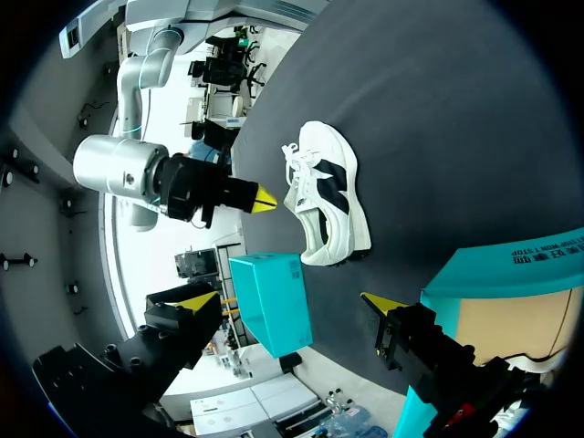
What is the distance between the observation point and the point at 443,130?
6.88 inches

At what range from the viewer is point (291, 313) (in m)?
0.51

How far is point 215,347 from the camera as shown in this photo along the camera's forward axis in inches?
106.40

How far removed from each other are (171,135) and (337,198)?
371.1cm

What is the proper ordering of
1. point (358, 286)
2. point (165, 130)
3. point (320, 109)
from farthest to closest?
point (165, 130) → point (320, 109) → point (358, 286)

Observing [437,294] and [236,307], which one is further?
[236,307]

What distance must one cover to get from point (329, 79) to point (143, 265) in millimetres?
3357

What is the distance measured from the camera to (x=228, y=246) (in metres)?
3.09

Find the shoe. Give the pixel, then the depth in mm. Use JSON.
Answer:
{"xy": [329, 196], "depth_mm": 302}

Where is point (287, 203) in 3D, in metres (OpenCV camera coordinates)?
(-0.004, -0.036, 0.350)

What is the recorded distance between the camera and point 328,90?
35.4 cm

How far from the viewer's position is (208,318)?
84 mm

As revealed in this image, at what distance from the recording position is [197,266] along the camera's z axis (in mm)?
2509

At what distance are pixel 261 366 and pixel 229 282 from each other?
4.997 feet

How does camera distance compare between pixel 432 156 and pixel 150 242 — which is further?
pixel 150 242

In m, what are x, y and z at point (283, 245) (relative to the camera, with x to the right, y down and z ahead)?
(-0.023, 0.070, 0.628)

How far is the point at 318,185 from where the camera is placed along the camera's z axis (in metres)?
0.31

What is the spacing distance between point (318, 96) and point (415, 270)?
42.2 centimetres
